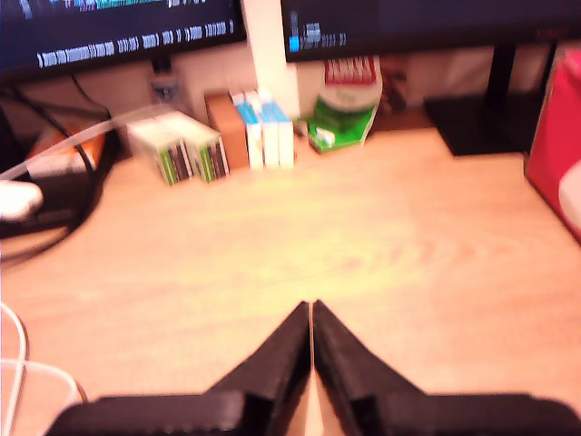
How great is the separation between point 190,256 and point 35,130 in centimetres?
37.3

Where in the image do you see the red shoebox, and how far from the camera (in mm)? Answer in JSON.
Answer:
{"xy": [558, 154], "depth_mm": 360}

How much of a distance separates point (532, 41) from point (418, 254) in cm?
27.8

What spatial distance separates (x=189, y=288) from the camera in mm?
331

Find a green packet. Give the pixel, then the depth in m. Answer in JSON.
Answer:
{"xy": [345, 123], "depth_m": 0.551}

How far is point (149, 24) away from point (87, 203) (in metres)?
0.203

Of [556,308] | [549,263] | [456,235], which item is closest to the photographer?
[556,308]

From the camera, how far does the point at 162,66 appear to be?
538mm

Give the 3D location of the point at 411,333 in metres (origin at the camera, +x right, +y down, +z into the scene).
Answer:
(0.074, 0.072, 0.275)

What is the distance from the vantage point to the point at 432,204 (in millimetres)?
397

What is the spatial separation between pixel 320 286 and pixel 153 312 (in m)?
0.128

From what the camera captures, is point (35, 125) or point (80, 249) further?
point (35, 125)

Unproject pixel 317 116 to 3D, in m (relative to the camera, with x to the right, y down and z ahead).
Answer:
(0.023, -0.154, 0.576)

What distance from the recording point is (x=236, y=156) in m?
0.485

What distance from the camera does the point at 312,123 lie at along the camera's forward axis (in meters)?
0.560

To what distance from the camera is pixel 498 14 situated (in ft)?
1.375

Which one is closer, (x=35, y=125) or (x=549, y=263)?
(x=549, y=263)

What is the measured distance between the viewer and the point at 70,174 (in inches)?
19.03

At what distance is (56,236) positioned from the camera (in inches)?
15.94
